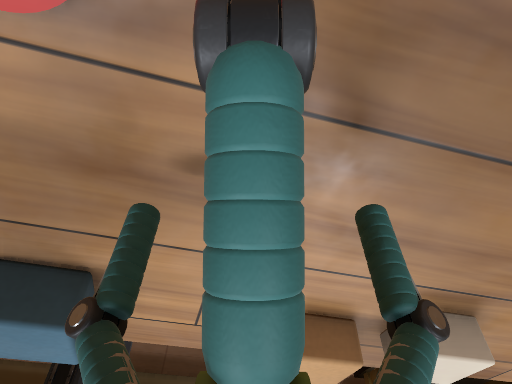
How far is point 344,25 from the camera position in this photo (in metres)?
0.125

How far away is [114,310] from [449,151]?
0.535 ft

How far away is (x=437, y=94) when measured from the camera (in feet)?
0.474

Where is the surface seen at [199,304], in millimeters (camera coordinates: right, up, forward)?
(-47, -94, 285)

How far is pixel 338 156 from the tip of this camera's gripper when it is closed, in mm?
55

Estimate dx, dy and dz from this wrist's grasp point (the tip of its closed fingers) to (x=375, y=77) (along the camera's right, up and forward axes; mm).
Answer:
(48, 35, 7)

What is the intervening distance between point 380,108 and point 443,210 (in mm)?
86

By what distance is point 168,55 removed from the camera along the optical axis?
134mm

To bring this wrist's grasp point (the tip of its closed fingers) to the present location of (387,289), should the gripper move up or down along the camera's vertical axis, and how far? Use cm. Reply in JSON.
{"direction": "down", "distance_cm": 4.6}

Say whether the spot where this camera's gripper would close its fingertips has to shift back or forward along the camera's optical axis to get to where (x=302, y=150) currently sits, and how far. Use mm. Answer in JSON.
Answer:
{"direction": "back", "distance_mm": 87}

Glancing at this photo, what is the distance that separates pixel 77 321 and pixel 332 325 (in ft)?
0.747

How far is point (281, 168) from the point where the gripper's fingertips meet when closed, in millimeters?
91

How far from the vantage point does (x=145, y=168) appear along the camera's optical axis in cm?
17.6

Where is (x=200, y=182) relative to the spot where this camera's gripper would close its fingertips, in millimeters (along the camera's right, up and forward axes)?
(-30, -7, 51)

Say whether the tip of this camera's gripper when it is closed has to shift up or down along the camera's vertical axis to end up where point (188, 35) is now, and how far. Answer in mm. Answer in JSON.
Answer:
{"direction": "up", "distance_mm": 47}

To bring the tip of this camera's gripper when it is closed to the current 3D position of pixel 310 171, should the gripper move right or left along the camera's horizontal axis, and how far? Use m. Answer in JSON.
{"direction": "right", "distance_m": 0.028}

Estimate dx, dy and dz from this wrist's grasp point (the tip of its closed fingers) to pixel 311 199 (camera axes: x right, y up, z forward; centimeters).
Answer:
(3.1, -1.6, 6.0)

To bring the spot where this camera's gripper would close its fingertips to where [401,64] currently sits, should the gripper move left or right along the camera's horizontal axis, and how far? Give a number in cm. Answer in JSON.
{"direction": "right", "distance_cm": 5.7}

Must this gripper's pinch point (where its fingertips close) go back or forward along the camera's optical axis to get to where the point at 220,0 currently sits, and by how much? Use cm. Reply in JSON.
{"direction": "back", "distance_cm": 8.8}

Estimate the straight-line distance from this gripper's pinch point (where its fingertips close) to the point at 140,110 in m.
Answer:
0.061
